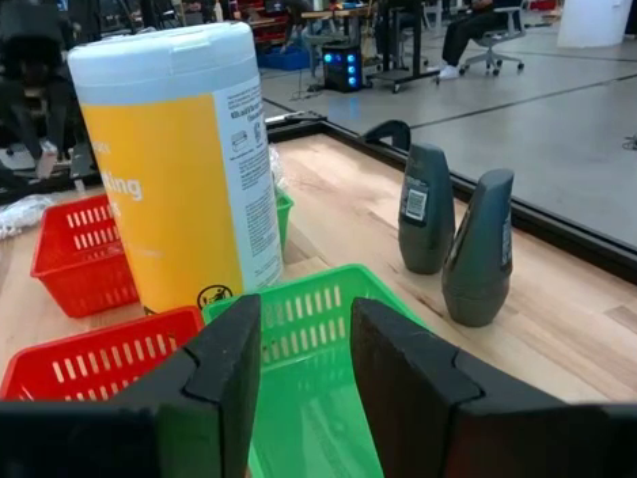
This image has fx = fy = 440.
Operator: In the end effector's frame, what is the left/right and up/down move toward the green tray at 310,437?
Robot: 0.015 m to the right, 0.140 m down
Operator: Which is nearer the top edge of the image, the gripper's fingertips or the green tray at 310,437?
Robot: the gripper's fingertips
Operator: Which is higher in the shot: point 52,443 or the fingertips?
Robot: the fingertips
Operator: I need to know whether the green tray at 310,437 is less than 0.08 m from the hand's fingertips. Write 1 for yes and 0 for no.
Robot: 0
